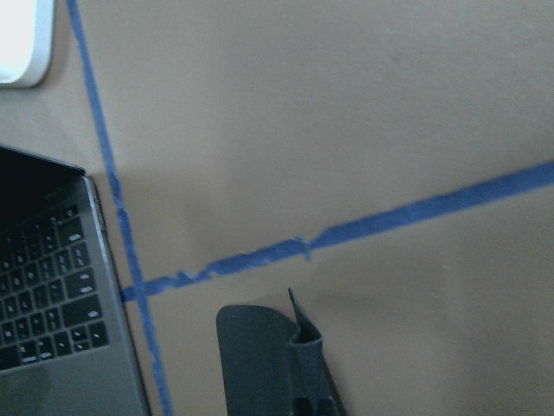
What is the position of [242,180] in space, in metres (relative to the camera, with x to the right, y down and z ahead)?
(-0.021, -0.015, 0.236)

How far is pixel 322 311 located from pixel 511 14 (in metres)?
0.168

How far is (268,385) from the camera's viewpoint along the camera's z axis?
0.221 meters

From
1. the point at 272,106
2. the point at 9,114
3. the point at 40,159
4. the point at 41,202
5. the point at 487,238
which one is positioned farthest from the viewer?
the point at 9,114

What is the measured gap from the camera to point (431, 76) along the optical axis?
0.632 ft

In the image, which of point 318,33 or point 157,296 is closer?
point 318,33

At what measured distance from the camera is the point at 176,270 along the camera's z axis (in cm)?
25.6

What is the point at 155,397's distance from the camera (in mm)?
262

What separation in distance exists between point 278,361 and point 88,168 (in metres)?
0.192

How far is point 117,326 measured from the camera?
26.7 cm

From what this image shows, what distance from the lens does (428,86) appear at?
19.3 cm

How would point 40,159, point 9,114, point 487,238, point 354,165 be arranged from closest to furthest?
point 487,238 → point 354,165 → point 40,159 → point 9,114

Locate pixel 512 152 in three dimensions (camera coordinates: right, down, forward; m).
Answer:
(0.104, -0.024, 0.178)

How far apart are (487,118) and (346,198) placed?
0.245 ft

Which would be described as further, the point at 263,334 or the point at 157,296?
the point at 157,296

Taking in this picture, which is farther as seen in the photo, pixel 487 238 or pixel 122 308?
pixel 122 308

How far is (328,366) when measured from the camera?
0.696ft

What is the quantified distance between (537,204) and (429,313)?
68 mm

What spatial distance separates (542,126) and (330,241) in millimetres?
109

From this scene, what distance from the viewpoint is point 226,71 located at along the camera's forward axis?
242 mm

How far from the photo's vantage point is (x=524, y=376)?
174mm

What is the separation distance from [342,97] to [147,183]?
140mm

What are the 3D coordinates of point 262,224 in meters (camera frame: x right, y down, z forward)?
(-0.009, 0.010, 0.230)
